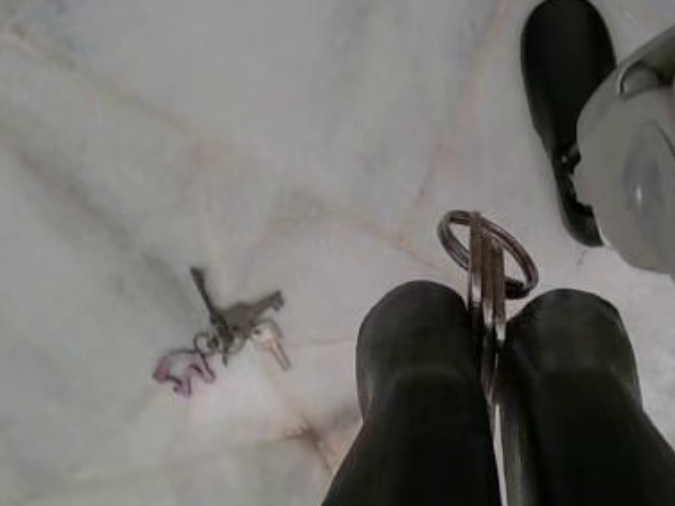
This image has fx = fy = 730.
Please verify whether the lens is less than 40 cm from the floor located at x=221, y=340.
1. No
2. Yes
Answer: 1
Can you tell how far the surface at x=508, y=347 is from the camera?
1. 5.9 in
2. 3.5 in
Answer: 2
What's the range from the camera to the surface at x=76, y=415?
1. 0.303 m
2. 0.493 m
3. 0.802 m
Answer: 3
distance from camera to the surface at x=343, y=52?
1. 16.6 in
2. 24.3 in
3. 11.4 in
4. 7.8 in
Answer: 2
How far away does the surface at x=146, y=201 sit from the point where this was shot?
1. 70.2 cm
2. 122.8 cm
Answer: 1
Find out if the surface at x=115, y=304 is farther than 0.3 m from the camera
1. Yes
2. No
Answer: 1
